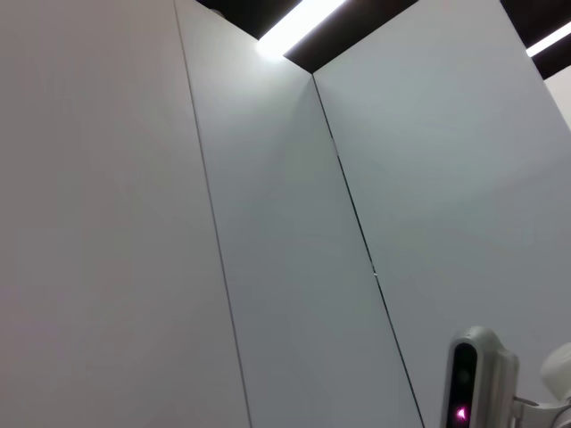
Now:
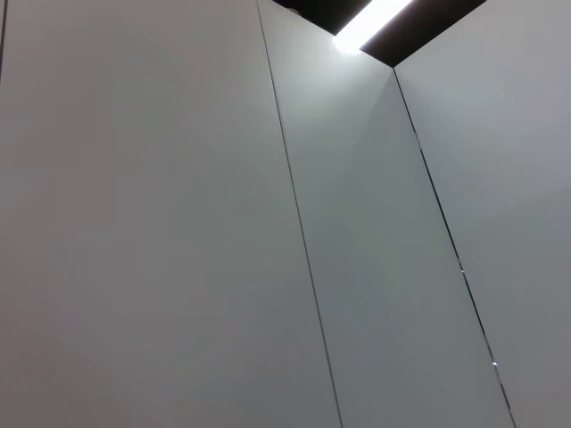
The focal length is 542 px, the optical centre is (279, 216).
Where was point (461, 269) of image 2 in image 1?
[374, 272]
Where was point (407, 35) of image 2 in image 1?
[329, 43]
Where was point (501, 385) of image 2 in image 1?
[410, 385]
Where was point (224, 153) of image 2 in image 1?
[134, 153]
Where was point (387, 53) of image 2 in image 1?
[310, 60]
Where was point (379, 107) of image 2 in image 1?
[298, 112]
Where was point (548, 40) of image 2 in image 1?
[456, 54]
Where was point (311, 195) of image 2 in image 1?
[227, 199]
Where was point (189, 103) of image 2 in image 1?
[97, 100]
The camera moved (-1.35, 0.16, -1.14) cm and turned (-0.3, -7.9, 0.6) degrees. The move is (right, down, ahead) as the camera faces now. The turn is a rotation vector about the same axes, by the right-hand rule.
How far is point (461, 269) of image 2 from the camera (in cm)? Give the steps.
In image 1: (374, 272)
Lens distortion: small
Without the rotation = (374, 272) rotated by (0.3, 7.9, -0.6) degrees = (454, 270)
Parallax in x = 454 - 461 = -7 px, too small to triangulate
Depth by eye ≈ 95.8 cm
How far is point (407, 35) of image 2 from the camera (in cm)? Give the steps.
In image 1: (329, 43)
Lens distortion: small
Without the rotation = (329, 43) rotated by (0.3, 7.9, -0.6) degrees = (404, 35)
Parallax in x = 404 - 407 = -3 px, too small to triangulate
Depth by eye ≈ 287.1 cm
